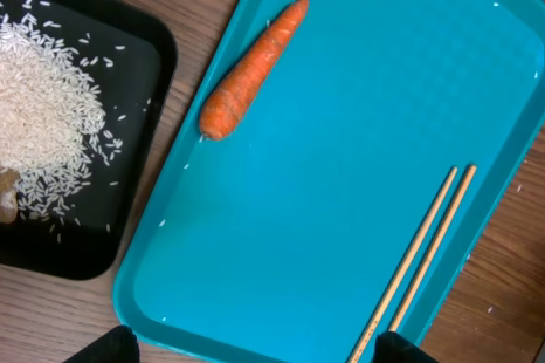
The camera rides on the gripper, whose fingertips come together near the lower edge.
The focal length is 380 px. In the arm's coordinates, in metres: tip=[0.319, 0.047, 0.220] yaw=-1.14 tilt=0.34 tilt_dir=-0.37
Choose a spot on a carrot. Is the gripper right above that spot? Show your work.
Carrot: at (250, 70)
Where the gripper would land: (186, 193)
Offset right in the picture ≈ 0.048 m
Offset up in the picture ≈ 0.095 m
Picture right, in the arm's axes = (cos(yaw), sin(yaw)) = (cos(-1.14), sin(-1.14)) = (0.418, -0.909)
Picture up, in the arm's axes = (-sin(yaw), cos(yaw)) = (0.909, 0.418)
Move = offset right * picture right + offset up * picture up = 0.048 * (0.418, -0.909) + 0.095 * (0.909, 0.418) = (0.106, -0.004) m
Target = tip + move = (0.319, 0.047) + (0.106, -0.004) = (0.425, 0.043) m
Distance to move = sqrt(0.106^2 + (-0.004)^2) = 0.106 m
Lined up (within 0.02 m)? 0.106 >= 0.02, so no
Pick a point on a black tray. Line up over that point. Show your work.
Black tray: at (104, 223)
Where the gripper would land: (186, 193)
Offset right in the picture ≈ -0.065 m
Offset up in the picture ≈ -0.021 m
Picture right, in the arm's axes = (cos(yaw), sin(yaw)) = (cos(-1.14), sin(-1.14)) = (0.418, -0.909)
Picture up, in the arm's axes = (-sin(yaw), cos(yaw)) = (0.909, 0.418)
Move = offset right * picture right + offset up * picture up = -0.065 * (0.418, -0.909) + (-0.021) * (0.909, 0.418) = (-0.046, 0.050) m
Target = tip + move = (0.319, 0.047) + (-0.046, 0.050) = (0.273, 0.097) m
Distance to move = sqrt((-0.046)^2 + 0.050^2) = 0.068 m
Lined up before the move (within 0.02 m)? 0.068 >= 0.02, so no
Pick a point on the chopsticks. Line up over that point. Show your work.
Chopsticks: at (420, 276)
Where the gripper would land: (186, 193)
Offset right in the picture ≈ 0.230 m
Offset up in the picture ≈ -0.093 m
Picture right, in the arm's axes = (cos(yaw), sin(yaw)) = (cos(-1.14), sin(-1.14)) = (0.418, -0.909)
Picture up, in the arm's axes = (-sin(yaw), cos(yaw)) = (0.909, 0.418)
Move = offset right * picture right + offset up * picture up = 0.230 * (0.418, -0.909) + (-0.093) * (0.909, 0.418) = (0.012, -0.248) m
Target = tip + move = (0.319, 0.047) + (0.012, -0.248) = (0.331, -0.201) m
Distance to move = sqrt(0.012^2 + (-0.248)^2) = 0.248 m
Lined up before the move (within 0.02 m)? 0.248 >= 0.02, so no
